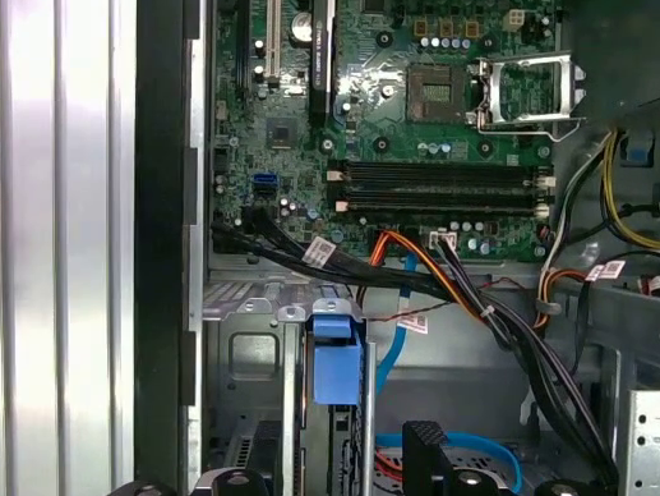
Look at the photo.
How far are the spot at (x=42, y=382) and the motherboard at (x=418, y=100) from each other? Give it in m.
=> 0.349 metres
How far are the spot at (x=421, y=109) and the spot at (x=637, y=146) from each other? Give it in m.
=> 0.169 metres
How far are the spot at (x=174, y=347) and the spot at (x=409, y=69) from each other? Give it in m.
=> 0.259 metres
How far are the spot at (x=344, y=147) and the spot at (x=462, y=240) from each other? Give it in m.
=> 0.109 metres
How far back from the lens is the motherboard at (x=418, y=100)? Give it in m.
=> 0.364 metres
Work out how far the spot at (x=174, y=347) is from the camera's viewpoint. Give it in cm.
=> 20.5 centimetres
